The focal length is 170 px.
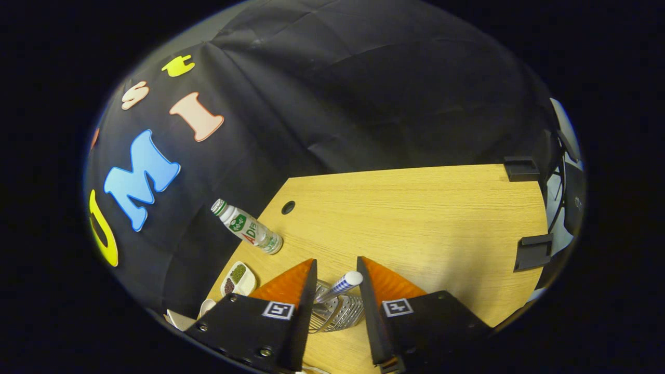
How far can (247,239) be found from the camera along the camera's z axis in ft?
1.103

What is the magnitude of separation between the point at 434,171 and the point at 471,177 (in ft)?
0.293

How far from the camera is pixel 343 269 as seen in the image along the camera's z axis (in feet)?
0.890

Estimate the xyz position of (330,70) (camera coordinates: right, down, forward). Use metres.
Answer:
(-0.025, -0.549, 0.494)

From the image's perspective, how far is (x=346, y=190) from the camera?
44.1cm

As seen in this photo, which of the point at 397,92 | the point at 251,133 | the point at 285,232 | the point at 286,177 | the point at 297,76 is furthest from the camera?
the point at 286,177

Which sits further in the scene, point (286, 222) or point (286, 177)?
point (286, 177)

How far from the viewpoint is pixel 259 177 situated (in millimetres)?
722

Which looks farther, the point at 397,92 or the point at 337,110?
the point at 337,110

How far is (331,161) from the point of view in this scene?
0.870m

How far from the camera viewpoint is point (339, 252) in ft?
1.003

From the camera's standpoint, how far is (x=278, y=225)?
0.481 m

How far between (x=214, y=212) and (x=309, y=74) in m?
0.669

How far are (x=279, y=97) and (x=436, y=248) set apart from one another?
2.800 feet

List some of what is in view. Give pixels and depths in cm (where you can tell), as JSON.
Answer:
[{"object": "wooden table", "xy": [415, 218], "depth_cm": 27.0}, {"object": "perforated metal basket", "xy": [337, 311]}, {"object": "small bottle", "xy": [247, 226], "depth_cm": 32.8}, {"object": "spoon", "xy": [340, 286]}, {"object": "little white divided dish", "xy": [237, 279], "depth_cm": 35.1}]

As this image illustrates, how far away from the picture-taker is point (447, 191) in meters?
0.266

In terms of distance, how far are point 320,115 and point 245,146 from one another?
0.375m

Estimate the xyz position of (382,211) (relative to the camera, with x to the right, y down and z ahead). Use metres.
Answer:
(0.090, 0.039, 0.327)
